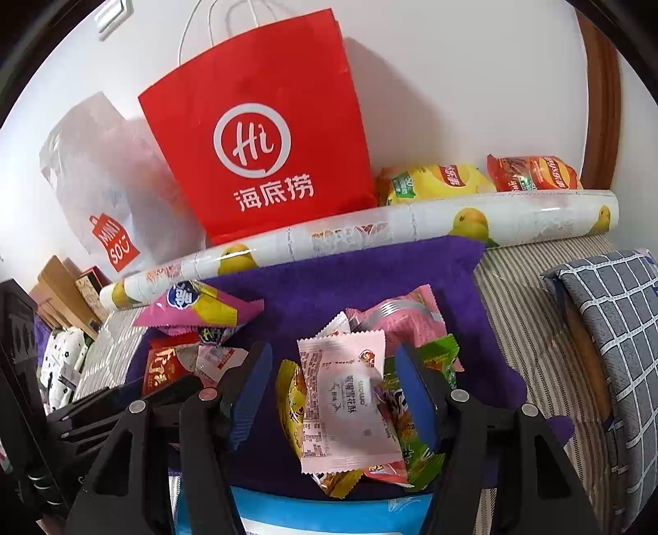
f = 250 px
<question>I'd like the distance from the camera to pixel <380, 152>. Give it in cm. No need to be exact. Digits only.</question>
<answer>33</answer>
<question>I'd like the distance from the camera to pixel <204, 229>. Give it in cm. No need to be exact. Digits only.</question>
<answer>30</answer>
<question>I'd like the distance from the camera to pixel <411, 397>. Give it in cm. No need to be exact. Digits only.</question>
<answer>9</answer>
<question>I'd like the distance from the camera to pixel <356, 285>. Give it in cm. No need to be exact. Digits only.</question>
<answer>24</answer>
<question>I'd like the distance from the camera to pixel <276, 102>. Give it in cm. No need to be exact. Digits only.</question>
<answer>19</answer>
